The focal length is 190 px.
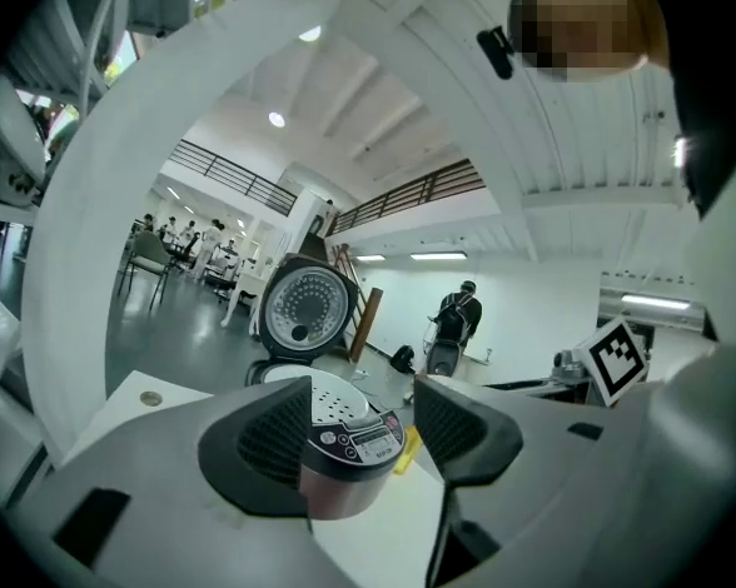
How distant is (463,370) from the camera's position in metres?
2.462

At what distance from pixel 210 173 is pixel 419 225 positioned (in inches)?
226.94

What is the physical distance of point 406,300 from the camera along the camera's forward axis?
13.471 ft

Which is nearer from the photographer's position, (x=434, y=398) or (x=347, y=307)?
(x=434, y=398)

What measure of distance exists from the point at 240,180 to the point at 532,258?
6.896 m

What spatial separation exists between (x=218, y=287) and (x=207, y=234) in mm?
1405

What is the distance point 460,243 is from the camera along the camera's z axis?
318.7cm

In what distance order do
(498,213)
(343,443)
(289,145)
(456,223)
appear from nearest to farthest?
(343,443) < (498,213) < (456,223) < (289,145)

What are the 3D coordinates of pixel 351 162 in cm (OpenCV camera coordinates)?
(-55.2, -439.1, 544.6)

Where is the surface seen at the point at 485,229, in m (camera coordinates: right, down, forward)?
(1.758, -0.955, 2.480)

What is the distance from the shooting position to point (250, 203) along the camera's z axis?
178.75 inches

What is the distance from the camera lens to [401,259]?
461.3 centimetres

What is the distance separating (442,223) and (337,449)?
281.1cm

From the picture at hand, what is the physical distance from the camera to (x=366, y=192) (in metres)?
6.032

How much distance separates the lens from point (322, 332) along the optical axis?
1.738 feet

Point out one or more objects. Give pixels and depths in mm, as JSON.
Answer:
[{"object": "cooker", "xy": [341, 439], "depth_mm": 221}]

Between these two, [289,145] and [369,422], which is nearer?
[369,422]

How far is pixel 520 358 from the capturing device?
2139 mm
